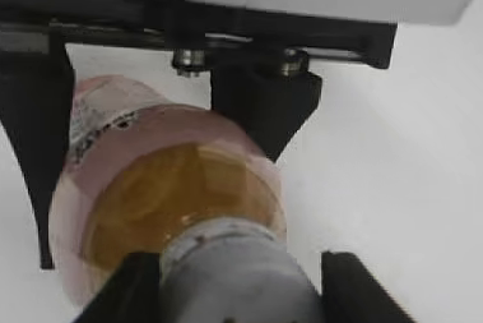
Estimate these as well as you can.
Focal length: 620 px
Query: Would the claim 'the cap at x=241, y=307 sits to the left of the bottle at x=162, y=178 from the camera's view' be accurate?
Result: no
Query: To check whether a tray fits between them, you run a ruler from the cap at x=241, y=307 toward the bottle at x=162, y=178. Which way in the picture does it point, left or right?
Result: left
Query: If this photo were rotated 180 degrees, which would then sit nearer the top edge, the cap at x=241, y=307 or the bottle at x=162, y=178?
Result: the cap
